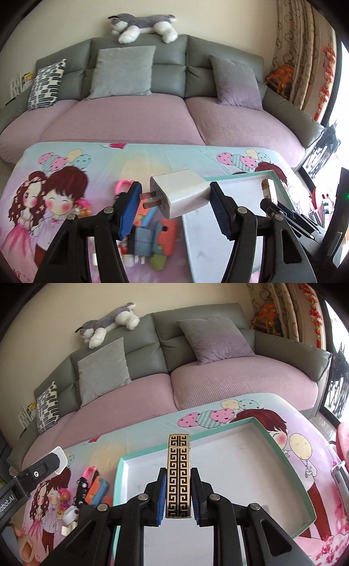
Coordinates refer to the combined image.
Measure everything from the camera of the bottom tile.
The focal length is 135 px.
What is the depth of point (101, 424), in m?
0.47
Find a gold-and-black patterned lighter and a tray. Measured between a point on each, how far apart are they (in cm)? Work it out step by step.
Gold-and-black patterned lighter: pixel (178, 474), depth: about 10.9 cm
Tray: pixel (254, 464), depth: about 20.1 cm
Gap across the image: about 13.4 cm
Depth gap = 20.1 - 10.9 = 9.2 cm
Straight-line distance = sqrt(gap across the image^2 + depth gap^2) = sqrt(13.4^2 + 9.2^2) = 16.3 cm
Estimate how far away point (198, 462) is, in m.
0.24
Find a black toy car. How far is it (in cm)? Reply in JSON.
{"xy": [82, 489], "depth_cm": 22.4}
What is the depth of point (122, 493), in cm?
22.0
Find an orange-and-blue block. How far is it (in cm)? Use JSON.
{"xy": [97, 489], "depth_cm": 23.4}
